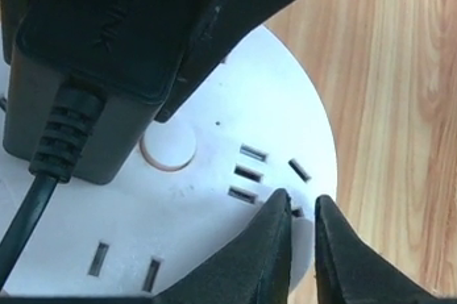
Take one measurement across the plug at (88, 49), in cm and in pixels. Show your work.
Actual span ≈ 2.5 cm
Opposite edges: (23, 21), (171, 86)
Span in pixels = √((171 - 23)² + (86 - 21)²) = 162 px
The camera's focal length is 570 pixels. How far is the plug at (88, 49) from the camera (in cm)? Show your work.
Depth = focal length · actual span / span in pixels = 570 · 2.5 / 162 = 8.8 cm
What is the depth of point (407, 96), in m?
0.232
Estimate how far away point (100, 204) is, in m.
0.135
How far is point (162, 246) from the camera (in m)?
0.137
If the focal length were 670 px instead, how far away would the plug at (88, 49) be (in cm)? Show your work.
Depth = focal length · actual span / span in pixels = 670 · 2.5 / 162 = 10.3 cm
